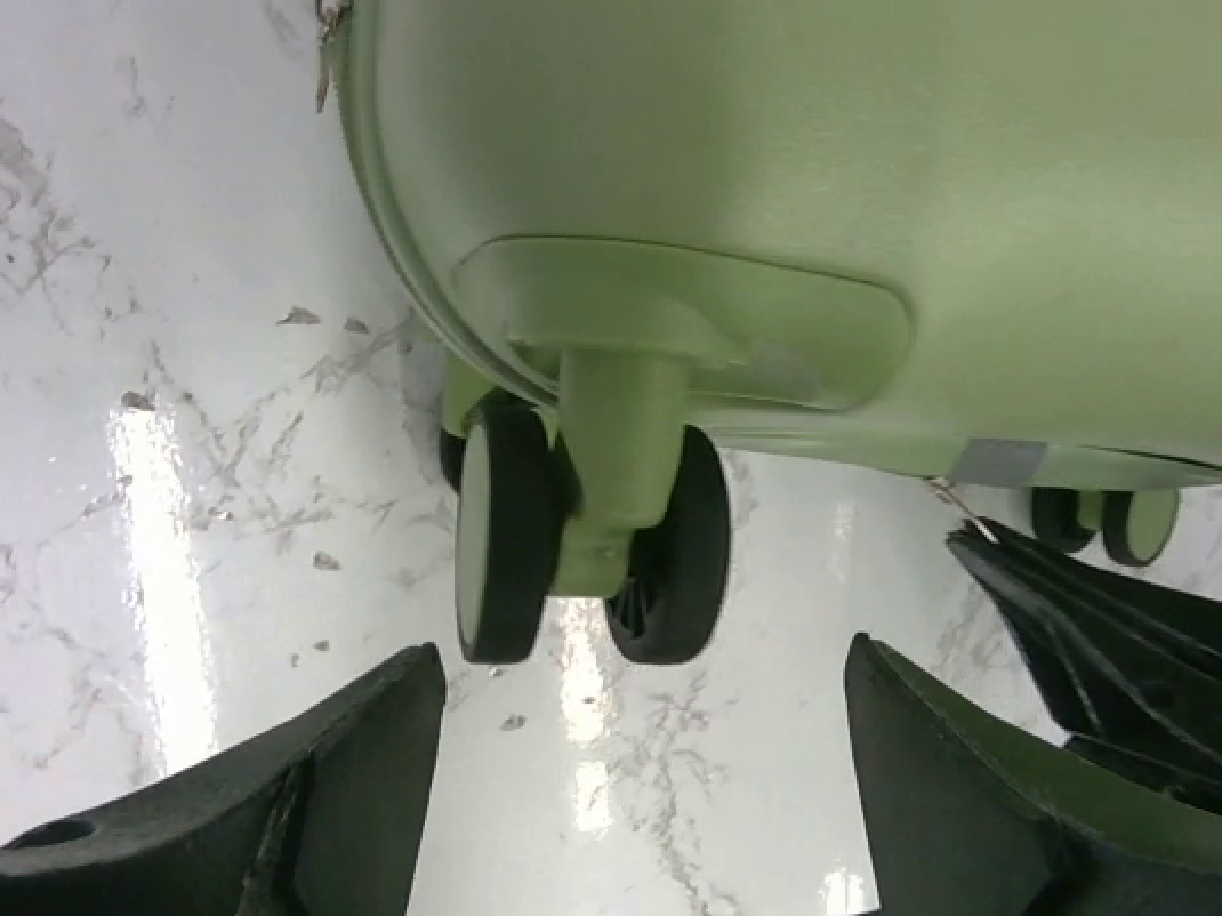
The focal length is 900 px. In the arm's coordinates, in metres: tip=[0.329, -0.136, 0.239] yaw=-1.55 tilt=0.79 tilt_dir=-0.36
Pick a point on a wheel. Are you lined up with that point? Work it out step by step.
Wheel: pixel (663, 615)
Spot straight below the gripper: (570, 609)
Offset right in the image ≈ 0.016 m
Offset up in the image ≈ 0.000 m
Image right, in the arm's axes = (cos(yaw), sin(yaw)) = (cos(-1.55), sin(-1.55)) = (0.021, -1.000)
Image up, in the arm's axes = (-sin(yaw), cos(yaw)) = (1.000, 0.021)
Move = offset right × image right + offset up × image up = 0.016 × (0.021, -1.000) + 0.000 × (1.000, 0.021) = (0.000, -0.016) m
Target = tip + move = (0.329, -0.136) + (0.000, -0.016) = (0.329, -0.152) m
Distance to move = √(0.000² + (-0.016)²) = 0.016 m
Lined up (within 0.02 m)? 0.016 < 0.02, so yes
